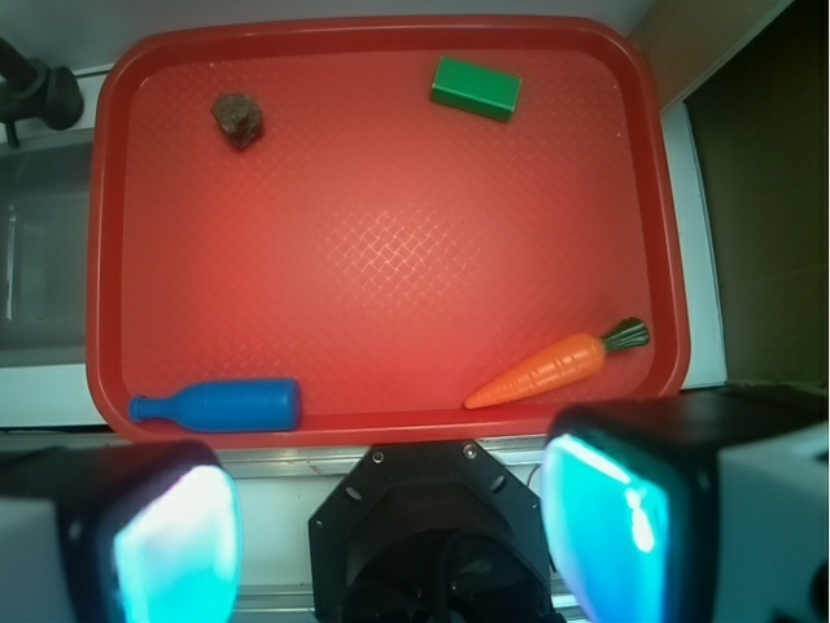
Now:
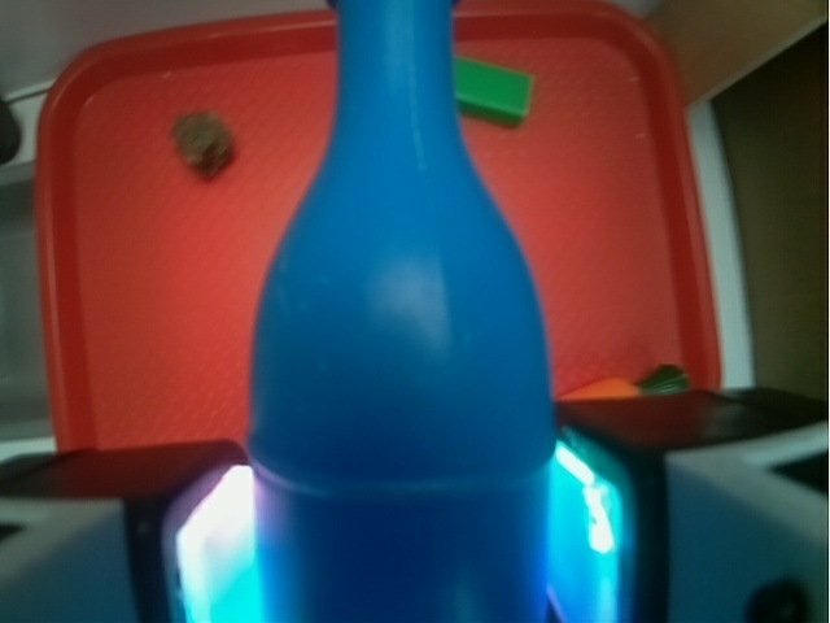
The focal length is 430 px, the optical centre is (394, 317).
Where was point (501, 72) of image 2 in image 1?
[494, 74]
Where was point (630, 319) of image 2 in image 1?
[604, 294]
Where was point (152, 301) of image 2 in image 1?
[181, 250]
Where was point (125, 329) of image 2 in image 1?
[155, 272]
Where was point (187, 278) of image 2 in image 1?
[213, 232]
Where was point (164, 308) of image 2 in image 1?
[190, 256]
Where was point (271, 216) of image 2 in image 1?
[290, 184]
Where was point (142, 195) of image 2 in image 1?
[181, 161]
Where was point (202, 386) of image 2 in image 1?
[217, 326]
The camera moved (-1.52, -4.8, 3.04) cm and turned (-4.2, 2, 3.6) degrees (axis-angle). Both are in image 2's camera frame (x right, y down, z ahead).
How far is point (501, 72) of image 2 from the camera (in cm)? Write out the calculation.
Same point in image 1: (494, 74)
Lens distortion: small
Without the rotation = (494, 74) rotated by (4.2, -2, -3.6) degrees = (466, 27)
Shift in y = 27 − 72 = -45 px
Pixels from centre = 27 − 317 = -290 px
Depth = (focal length × move down − pixels from centre × move ahead) ÷ shift = (430 × (-4.8) − (-290) × 3.04) ÷ (-45) = (-2064 − (-881.6)) ÷ (-45) = -1182.4 ÷ (-45) = 26.3 cm
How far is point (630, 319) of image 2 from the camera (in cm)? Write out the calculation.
Same point in image 1: (604, 294)
Lens distortion: small
Without the rotation = (604, 294) rotated by (4.2, -2, -3.6) degrees = (584, 250)
Shift in y = 250 − 319 = -69 px
Pixels from centre = 250 − 317 = -67 px
Depth = (focal length × move down − pixels from centre × move ahead) ÷ shift = (430 × (-4.8) − (-67) × 3.04) ÷ (-69) = (-2064 − (-203.68)) ÷ (-69) = -1860.32 ÷ (-69) = 27.0 cm
